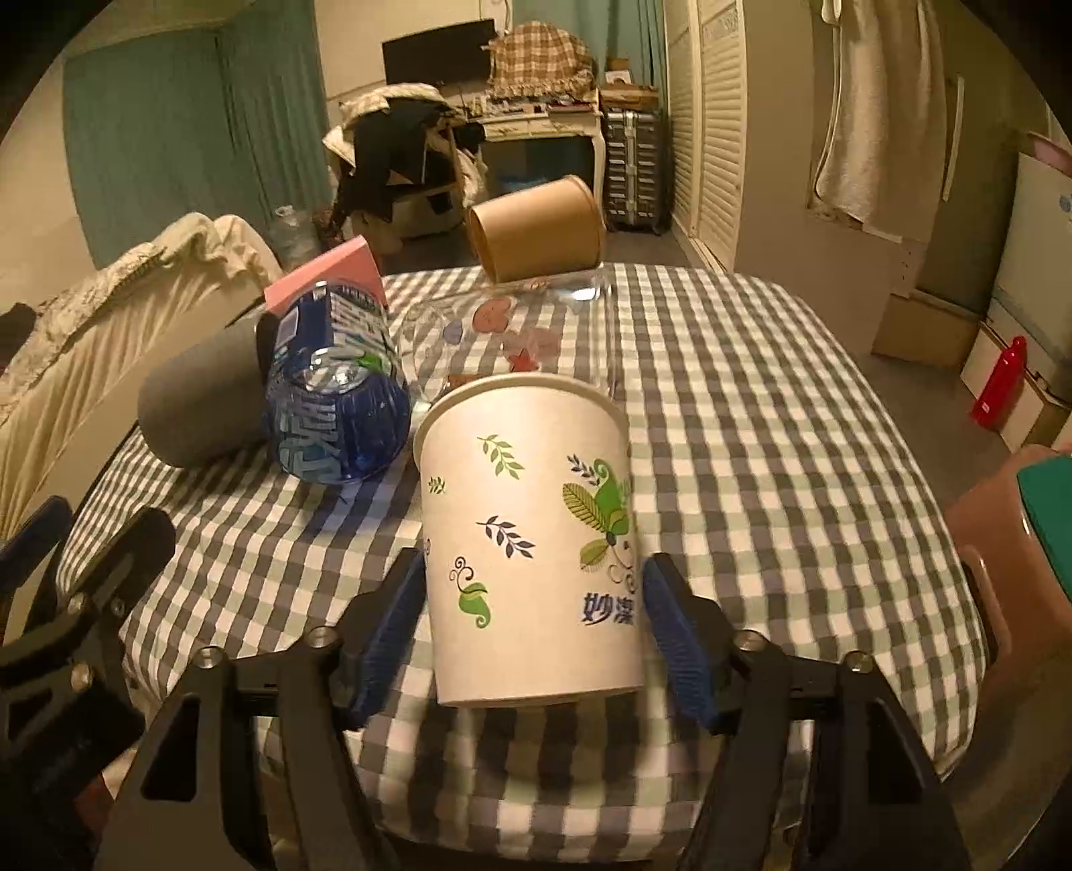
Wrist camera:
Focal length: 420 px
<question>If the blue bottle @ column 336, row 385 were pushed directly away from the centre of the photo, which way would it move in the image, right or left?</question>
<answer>Left.</answer>
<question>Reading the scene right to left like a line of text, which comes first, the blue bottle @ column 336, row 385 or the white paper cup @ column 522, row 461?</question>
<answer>The white paper cup.</answer>
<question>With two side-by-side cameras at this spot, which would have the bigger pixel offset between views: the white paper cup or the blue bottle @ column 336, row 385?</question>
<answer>The white paper cup.</answer>
